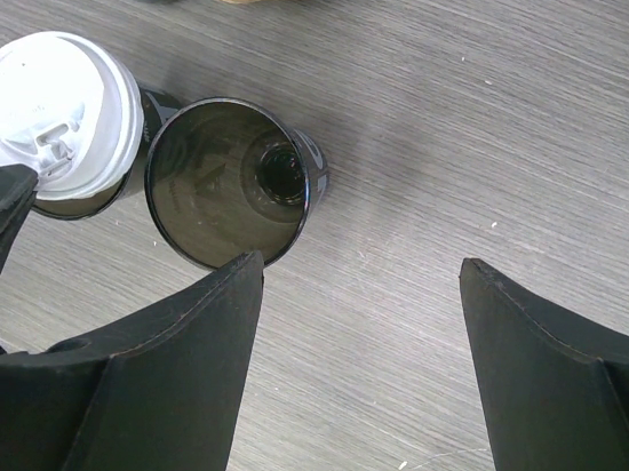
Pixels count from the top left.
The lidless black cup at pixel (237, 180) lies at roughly three hundred five millimetres from the camera.
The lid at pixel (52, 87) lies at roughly two hundred twenty-two millimetres from the camera.
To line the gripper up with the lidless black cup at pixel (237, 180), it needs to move eighty-seven millimetres to the left.
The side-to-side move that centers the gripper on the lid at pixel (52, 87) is one hundred fifty-six millimetres to the left.
